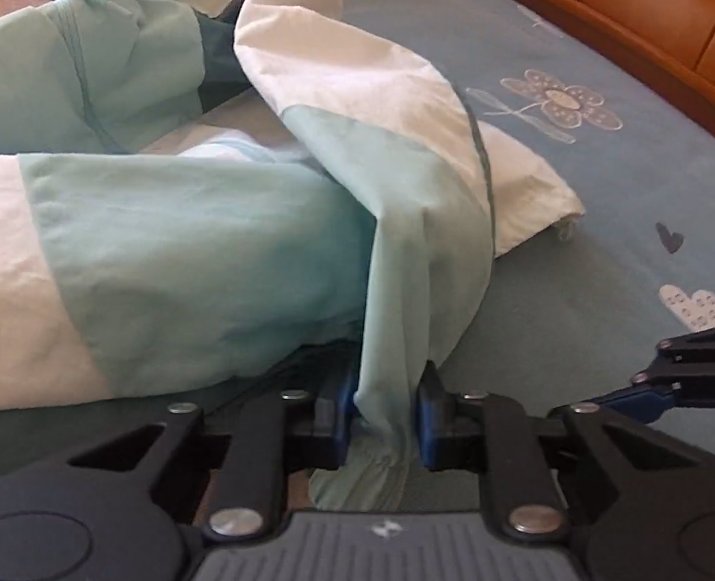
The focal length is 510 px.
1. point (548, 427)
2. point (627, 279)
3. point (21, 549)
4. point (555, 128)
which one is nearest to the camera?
point (21, 549)

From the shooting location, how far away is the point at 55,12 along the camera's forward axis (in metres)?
0.244

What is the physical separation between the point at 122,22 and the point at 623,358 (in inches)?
15.41

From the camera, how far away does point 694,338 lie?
211 mm

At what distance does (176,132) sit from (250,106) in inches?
2.33

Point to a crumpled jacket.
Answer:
(131,227)

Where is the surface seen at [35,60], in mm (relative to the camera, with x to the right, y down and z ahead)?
(-198, -133, 241)

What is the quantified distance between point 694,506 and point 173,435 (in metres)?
0.087

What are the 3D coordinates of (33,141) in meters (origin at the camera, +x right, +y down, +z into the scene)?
(-0.200, -0.086, 0.258)

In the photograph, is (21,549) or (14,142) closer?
(21,549)

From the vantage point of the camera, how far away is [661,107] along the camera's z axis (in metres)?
0.666

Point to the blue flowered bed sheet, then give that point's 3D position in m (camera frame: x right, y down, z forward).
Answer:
(630, 199), at (0.262, -0.084, 0.436)

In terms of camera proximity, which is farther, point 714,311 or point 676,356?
point 714,311

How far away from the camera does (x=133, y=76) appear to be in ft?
0.971

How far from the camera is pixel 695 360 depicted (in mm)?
204

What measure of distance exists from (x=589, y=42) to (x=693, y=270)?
1.949ft

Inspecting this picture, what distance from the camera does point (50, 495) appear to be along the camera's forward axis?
0.204ft

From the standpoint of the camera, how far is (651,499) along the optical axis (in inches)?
2.40

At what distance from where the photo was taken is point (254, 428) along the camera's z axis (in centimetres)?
9.4
